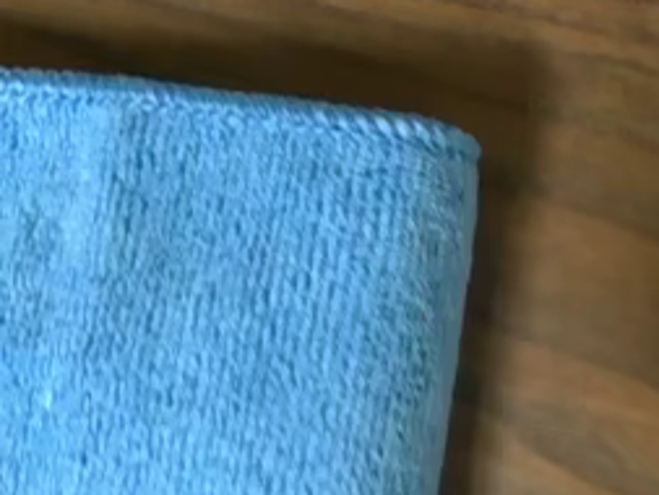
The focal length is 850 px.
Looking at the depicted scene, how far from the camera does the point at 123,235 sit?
144 mm

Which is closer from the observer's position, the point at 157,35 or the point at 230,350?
the point at 230,350

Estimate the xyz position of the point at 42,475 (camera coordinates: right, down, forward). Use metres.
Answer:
(-0.047, 0.038, 0.142)

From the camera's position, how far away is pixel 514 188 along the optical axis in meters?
0.15

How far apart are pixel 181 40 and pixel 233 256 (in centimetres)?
5.4

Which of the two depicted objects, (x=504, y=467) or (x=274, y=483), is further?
(x=504, y=467)

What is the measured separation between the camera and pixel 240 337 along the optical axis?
137mm

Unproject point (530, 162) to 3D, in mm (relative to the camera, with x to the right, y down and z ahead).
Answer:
(37, -15, 152)

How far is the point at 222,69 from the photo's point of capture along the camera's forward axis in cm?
16.8

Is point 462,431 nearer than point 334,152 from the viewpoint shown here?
No

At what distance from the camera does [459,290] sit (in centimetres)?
13.5

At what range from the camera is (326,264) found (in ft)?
0.44

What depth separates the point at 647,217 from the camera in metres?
0.15

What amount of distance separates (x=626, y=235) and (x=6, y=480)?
0.11 meters

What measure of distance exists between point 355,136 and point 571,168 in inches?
1.68

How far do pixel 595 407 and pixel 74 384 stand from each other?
0.09 m

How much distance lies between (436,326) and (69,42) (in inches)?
3.82

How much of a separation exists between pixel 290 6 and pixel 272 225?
5.0 cm

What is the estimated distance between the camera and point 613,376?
0.15 metres

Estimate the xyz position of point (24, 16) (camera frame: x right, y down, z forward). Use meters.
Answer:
(-0.061, -0.046, 0.179)

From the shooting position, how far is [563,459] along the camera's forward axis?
0.15 meters
